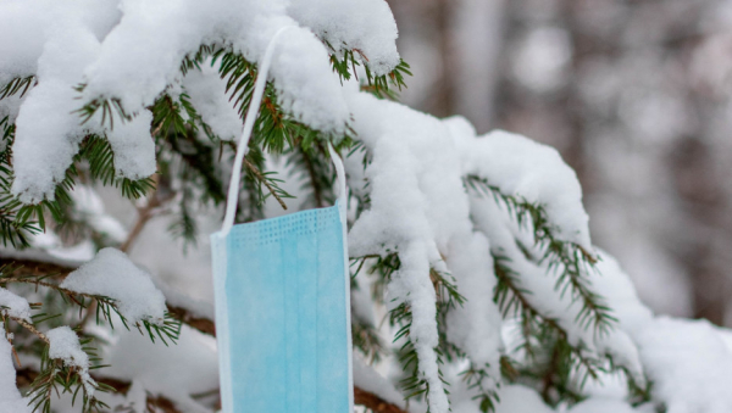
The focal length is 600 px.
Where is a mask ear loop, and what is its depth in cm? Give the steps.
Location: (248, 135)
Edge pixels: (223, 235), (277, 31)
Span in the image = sqrt((277 - 223)**2 + (235 - 31)**2) = 211 px
Real span ~ 12.2 cm
Distance = focal length * real span / span in the image = 600 * 12.2 / 211 = 34.7 cm
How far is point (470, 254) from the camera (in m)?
0.477
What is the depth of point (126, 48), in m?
0.314
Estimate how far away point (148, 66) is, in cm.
31.5
